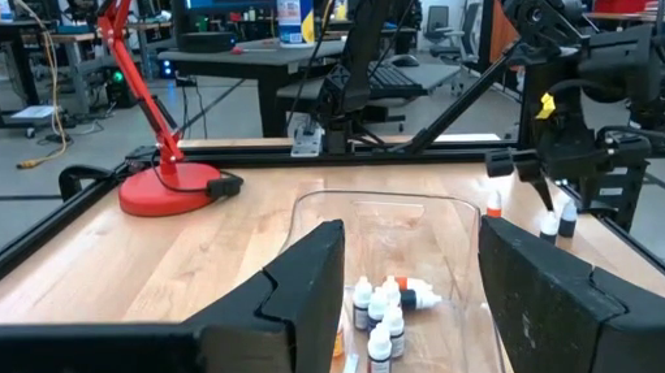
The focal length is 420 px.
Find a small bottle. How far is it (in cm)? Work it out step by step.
Location: (393, 319)
Endpoints: (389, 306), (401, 355)
Size in pixels = sqrt((401 - 389)**2 + (355 - 306)**2) = 50 px
Actual size ~ 4.1 cm
Distance = focal length * actual size / size in pixels = 420 * 4.1 / 50 = 34.4 cm
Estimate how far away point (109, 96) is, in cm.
412.6
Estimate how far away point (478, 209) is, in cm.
59.3
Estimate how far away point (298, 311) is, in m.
0.063
